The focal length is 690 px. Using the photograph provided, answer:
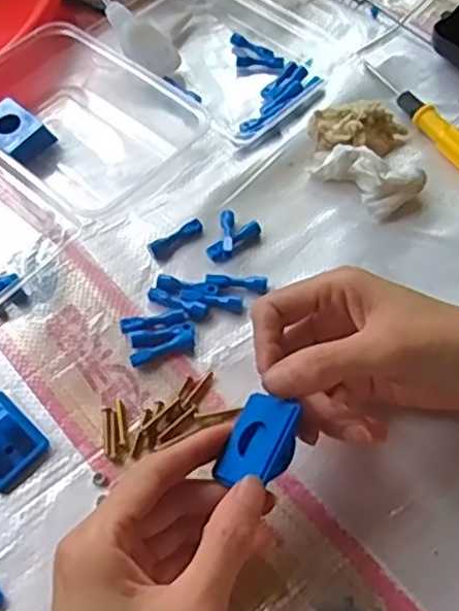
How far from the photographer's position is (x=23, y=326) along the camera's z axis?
1.357ft

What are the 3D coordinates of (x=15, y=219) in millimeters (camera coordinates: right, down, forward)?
(-139, -57, 451)

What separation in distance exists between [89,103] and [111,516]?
328mm

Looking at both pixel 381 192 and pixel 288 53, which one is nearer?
pixel 381 192

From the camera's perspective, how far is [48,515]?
14.10 inches

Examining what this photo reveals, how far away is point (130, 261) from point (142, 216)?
0.119 feet

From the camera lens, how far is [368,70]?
501 millimetres

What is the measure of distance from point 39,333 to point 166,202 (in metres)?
0.118

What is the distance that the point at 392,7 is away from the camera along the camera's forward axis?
1.797 ft

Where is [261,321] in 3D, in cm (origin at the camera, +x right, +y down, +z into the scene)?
(1.6, 0.7, 34.3)

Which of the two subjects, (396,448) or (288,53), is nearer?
(396,448)

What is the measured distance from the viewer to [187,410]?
14.94 inches

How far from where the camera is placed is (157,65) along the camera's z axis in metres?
0.507

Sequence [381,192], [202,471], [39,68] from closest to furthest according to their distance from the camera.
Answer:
[202,471]
[381,192]
[39,68]

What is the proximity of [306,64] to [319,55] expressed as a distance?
0.012m

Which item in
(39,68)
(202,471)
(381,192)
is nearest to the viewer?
(202,471)

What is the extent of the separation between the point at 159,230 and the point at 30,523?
7.35 inches

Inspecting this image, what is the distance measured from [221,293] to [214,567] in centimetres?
17.5

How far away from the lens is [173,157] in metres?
0.471

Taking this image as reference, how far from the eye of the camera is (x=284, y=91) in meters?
0.494

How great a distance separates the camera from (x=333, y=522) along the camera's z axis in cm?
34.8

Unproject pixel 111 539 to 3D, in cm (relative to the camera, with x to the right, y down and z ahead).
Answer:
(-4.6, 9.0, 28.3)

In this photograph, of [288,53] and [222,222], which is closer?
[222,222]
